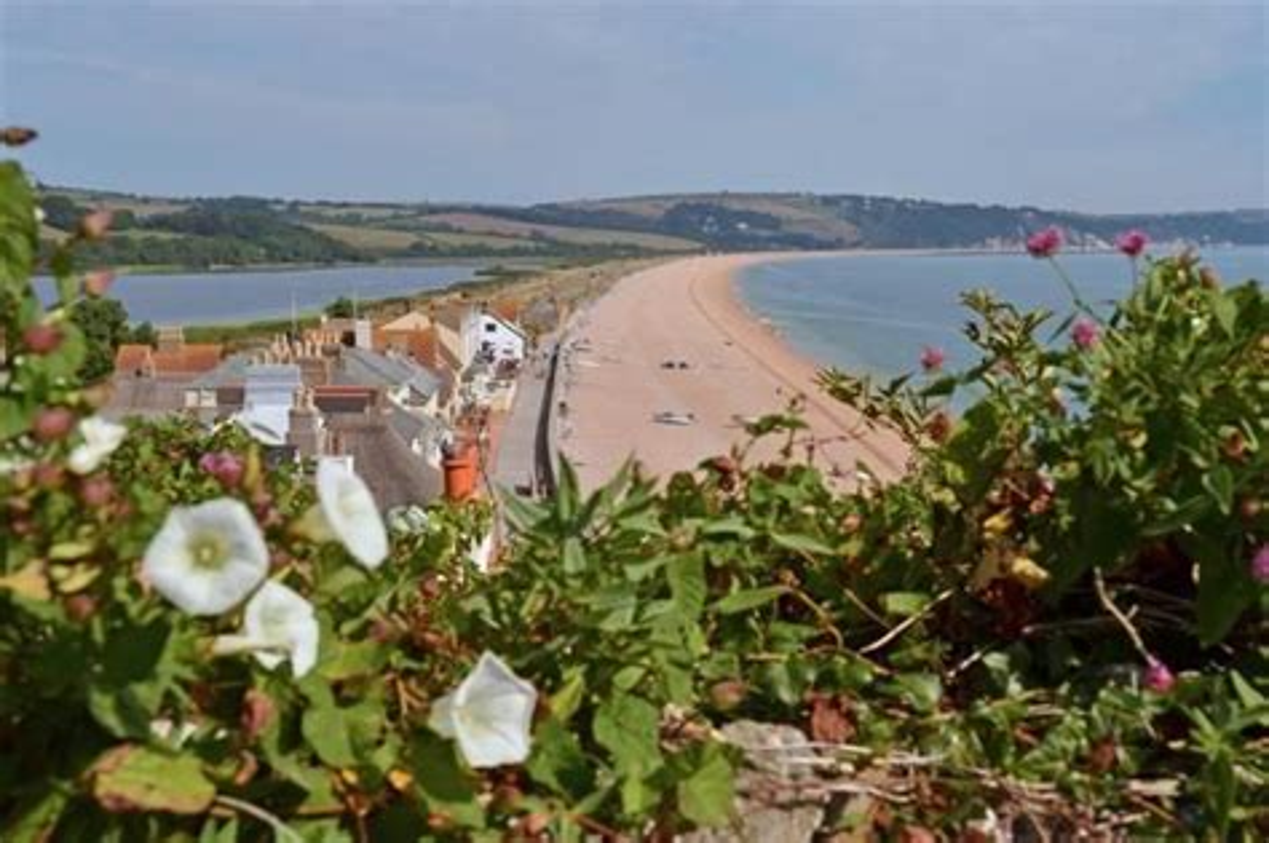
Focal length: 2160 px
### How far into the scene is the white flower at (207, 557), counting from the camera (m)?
1.148 m

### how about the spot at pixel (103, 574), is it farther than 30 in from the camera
yes

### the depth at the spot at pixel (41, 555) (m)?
1.149 m

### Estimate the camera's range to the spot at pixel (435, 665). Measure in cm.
116.3 cm

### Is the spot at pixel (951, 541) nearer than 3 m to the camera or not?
yes

